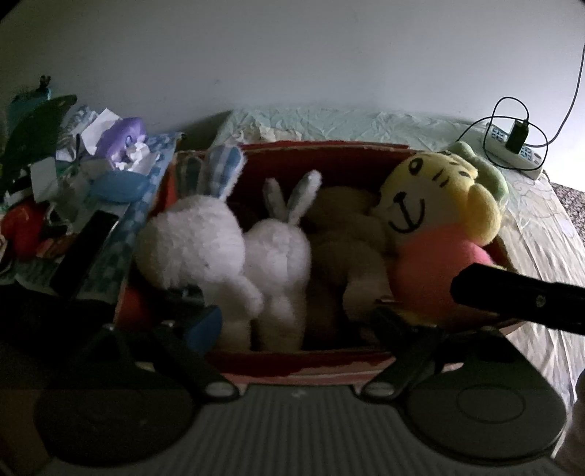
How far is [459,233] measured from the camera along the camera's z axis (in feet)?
0.62

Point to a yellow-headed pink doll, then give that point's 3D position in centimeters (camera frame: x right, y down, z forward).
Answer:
(431, 220), at (10.6, -1.8, 20.2)

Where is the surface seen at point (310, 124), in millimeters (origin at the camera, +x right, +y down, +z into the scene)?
(20, -243, 525)

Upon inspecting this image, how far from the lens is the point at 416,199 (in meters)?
0.21

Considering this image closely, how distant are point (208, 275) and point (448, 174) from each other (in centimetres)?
19.9

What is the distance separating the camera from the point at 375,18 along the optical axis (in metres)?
0.40

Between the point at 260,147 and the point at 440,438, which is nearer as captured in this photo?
the point at 440,438

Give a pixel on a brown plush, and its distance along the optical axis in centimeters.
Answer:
(344, 234), 24.1 centimeters

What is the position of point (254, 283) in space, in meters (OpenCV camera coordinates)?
(-0.032, 0.028, 0.187)

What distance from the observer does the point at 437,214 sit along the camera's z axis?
20.0cm

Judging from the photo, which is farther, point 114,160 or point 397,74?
point 397,74

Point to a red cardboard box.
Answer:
(311, 361)

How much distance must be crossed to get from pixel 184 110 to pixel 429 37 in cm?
60.4

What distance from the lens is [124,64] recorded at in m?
0.45

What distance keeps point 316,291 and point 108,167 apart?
0.48m

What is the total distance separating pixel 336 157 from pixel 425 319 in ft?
0.55

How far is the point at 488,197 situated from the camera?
0.576ft

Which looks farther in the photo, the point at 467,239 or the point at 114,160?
the point at 114,160

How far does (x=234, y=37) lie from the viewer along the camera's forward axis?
44.3cm

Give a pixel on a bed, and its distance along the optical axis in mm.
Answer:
[530, 227], 358 mm

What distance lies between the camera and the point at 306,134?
502 mm
